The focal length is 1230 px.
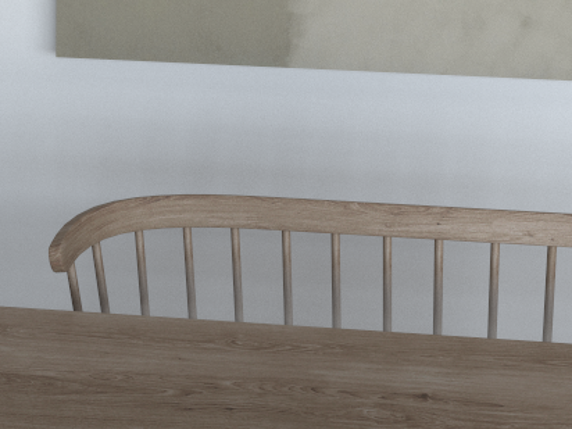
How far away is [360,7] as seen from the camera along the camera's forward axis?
2.58 meters

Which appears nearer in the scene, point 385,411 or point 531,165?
point 385,411

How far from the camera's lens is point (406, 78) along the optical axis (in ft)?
8.89

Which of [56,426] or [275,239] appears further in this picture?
[275,239]

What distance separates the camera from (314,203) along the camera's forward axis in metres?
1.99

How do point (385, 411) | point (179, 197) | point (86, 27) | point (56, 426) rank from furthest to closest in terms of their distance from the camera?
point (86, 27), point (179, 197), point (385, 411), point (56, 426)

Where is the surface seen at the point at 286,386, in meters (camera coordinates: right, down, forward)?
(0.00, 0.21, 1.62)

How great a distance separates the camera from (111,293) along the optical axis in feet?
9.54

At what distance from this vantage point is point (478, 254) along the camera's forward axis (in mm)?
2898

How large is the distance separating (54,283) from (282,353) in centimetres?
131

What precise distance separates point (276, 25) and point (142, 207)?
0.78m

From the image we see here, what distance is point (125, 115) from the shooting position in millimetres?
2719

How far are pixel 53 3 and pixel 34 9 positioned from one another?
0.05 meters

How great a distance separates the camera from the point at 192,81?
106 inches

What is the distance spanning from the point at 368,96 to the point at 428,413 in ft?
4.04

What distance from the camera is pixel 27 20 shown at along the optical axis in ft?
8.57

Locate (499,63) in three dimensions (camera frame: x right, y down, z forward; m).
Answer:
(0.44, -0.32, 2.65)

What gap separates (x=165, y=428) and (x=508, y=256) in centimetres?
154

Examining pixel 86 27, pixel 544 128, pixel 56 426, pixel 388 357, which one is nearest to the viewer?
pixel 56 426

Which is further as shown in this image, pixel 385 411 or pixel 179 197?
pixel 179 197

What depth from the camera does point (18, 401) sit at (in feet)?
5.01

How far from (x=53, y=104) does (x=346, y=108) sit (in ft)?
2.12

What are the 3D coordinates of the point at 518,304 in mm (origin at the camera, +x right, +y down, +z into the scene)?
(517, 195, 2957)
